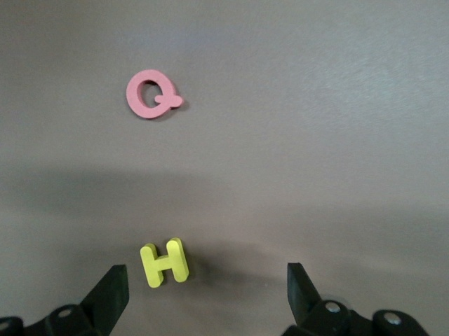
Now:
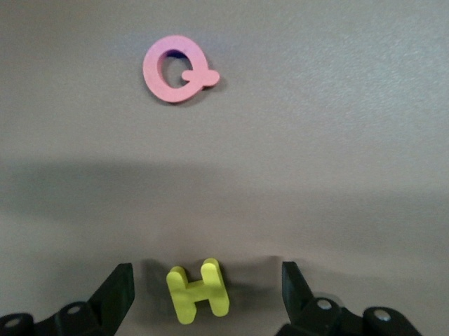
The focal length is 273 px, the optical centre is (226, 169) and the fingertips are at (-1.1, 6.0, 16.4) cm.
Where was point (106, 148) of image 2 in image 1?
[97, 152]
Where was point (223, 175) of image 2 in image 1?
[190, 178]
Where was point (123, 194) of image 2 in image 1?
[109, 190]
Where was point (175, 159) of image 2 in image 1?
[150, 162]
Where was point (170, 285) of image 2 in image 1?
[142, 256]
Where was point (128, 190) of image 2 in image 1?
[114, 187]
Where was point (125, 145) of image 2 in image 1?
[111, 150]
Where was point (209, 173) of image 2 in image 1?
[178, 176]
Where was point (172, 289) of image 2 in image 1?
[144, 260]
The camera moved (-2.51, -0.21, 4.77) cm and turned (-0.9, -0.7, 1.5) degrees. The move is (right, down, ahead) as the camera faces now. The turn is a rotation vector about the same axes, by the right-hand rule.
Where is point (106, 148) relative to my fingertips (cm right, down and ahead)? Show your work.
Same point in image 1: (97, 152)
Lens distortion: small
Without the rotation = (97, 152) rotated by (0.9, 0.7, -1.5) degrees = (100, 151)
Shift in x = 100 - 106 = -6 px, too small to triangulate
Depth ≈ 15.0 cm
Right of the camera = (x - centre x) · depth / focal length = (106 - 226) · 15.0 / 273 = -6.6 cm
Down from the camera = (y - centre y) · depth / focal length = (148 - 169) · 15.0 / 273 = -1.2 cm
From the fingertips = (right, down, depth) - fingertips = (-6.6, -1.2, 15.0) - (-1.1, 6.0, 16.4) = (-5.5, -7.2, -1.4) cm
Between the fingers? no
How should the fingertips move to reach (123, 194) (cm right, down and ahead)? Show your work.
Same point in image 1: (109, 190)
Lens distortion: small
Without the rotation = (109, 190) rotated by (0.9, 0.7, -1.5) degrees = (114, 189)
Shift in x = 114 - 123 = -9 px, too small to triangulate
Depth ≈ 15.3 cm
Right of the camera = (x - centre x) · depth / focal length = (123 - 226) · 15.3 / 273 = -5.8 cm
Down from the camera = (y - centre y) · depth / focal length = (194 - 169) · 15.3 / 273 = 1.4 cm
From the fingertips = (right, down, depth) - fingertips = (-5.8, 1.4, 15.3) - (-1.1, 6.0, 16.4) = (-4.7, -4.6, -1.1) cm
Between the fingers? no
